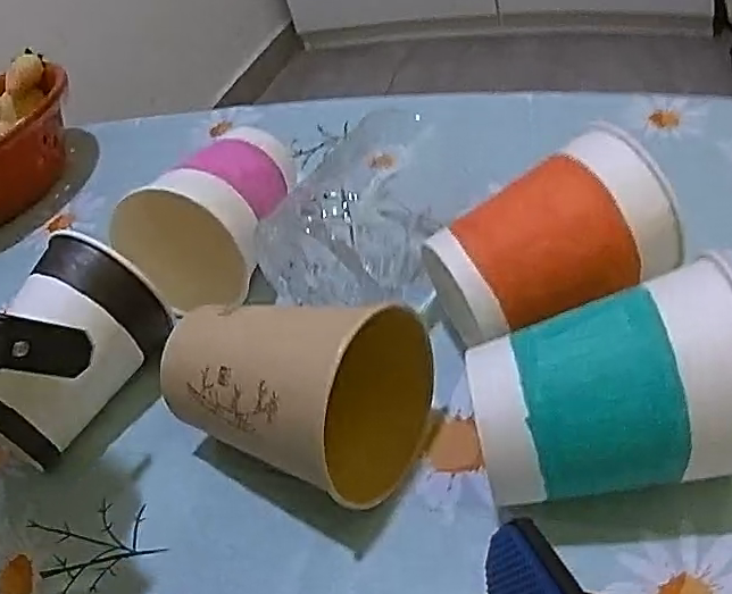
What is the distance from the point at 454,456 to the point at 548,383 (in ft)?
0.220

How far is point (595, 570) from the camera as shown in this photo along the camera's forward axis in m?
0.212

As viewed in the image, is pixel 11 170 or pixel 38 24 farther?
pixel 38 24

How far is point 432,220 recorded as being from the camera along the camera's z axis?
0.965ft

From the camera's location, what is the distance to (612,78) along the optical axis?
133.2 centimetres

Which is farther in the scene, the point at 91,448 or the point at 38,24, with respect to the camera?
the point at 38,24

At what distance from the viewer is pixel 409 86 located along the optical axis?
58.12 inches

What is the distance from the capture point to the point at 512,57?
4.862 ft

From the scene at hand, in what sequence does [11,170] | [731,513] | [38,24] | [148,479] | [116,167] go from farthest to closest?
[38,24] → [116,167] → [11,170] → [148,479] → [731,513]

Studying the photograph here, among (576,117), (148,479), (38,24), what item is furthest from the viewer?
(38,24)

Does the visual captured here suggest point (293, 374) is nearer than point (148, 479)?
Yes

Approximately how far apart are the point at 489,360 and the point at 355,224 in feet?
0.288

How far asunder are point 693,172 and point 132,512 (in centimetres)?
33.2

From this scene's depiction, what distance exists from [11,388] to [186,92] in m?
1.196

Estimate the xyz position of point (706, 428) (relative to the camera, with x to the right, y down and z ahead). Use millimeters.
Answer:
(103, 36, 188)

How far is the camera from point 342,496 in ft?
0.735

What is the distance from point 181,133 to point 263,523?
1.158 feet

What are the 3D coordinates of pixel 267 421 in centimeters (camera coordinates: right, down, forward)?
(-3.2, 4.1, 22.5)

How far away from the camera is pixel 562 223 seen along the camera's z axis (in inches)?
10.02

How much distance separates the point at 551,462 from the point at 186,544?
0.141 meters

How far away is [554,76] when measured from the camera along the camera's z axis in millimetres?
1381

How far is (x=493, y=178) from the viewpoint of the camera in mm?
382

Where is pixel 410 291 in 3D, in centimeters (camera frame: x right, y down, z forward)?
(1.9, -0.2, 29.4)
